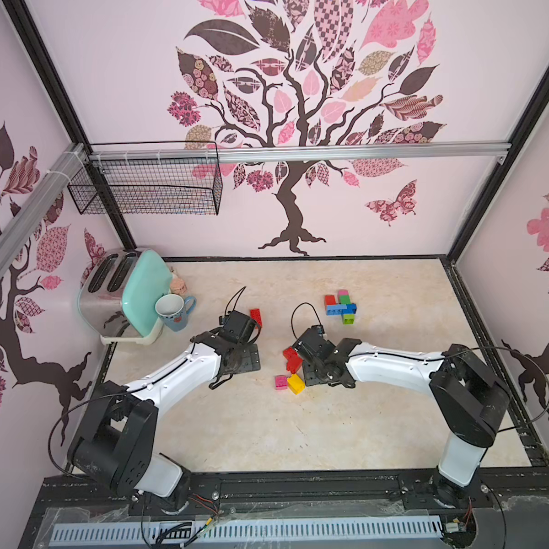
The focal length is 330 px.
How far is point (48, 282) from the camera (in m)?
0.809
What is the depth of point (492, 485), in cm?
76.1
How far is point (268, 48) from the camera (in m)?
0.763
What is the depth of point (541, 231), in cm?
86.2
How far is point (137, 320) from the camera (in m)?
0.923
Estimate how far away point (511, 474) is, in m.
0.788
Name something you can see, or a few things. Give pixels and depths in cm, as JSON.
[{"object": "blue long lego brick", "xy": [341, 309], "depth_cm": 105.8}, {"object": "mint green toaster", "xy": [118, 294], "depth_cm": 91.3}, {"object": "black base rail platform", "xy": [394, 498], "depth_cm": 74.4}, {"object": "black wire basket", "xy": [185, 178], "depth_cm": 95.8}, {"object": "pink patterned small jar", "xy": [177, 286], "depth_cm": 101.0}]
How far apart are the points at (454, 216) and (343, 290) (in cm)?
48.4
